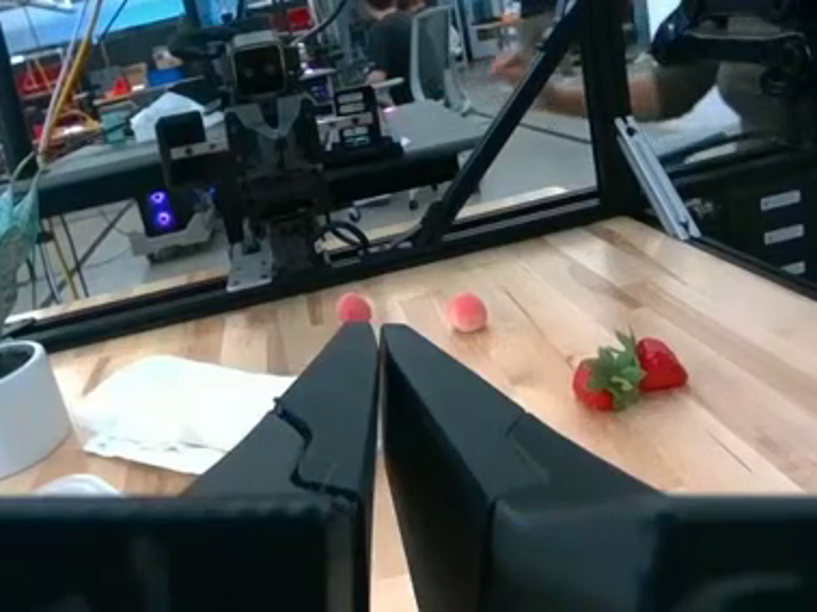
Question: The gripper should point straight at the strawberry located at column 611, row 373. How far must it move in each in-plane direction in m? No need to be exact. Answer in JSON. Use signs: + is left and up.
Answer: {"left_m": -0.15, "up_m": -0.14}

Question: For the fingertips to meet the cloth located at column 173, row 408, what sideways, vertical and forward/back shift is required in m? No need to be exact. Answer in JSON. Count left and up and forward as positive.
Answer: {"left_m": 0.10, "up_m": -0.21, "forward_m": 0.29}

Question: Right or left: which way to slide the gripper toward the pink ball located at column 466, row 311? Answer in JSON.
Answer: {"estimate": "right"}

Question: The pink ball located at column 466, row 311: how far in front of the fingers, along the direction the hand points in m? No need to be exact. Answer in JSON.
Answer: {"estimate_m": 0.32}

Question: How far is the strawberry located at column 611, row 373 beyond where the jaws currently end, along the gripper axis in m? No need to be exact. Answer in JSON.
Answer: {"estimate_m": 0.23}

